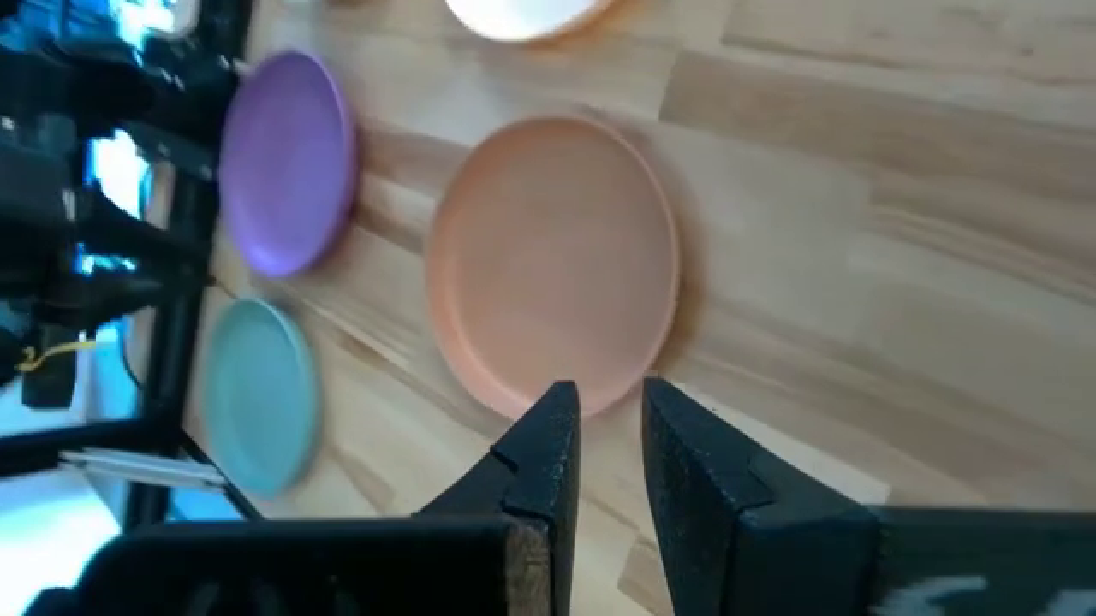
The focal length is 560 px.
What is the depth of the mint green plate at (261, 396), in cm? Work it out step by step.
Actual size ~ 19.0 cm
Edge pixels: (261, 300), (261, 495)
Apparent size = 495 - 300 = 195 px
Distance from the camera = focal length * actual size / apparent size = 560 * 19.0 / 195 = 54.6 cm
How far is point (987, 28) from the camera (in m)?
0.231
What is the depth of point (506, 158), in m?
0.363
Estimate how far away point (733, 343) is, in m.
0.291
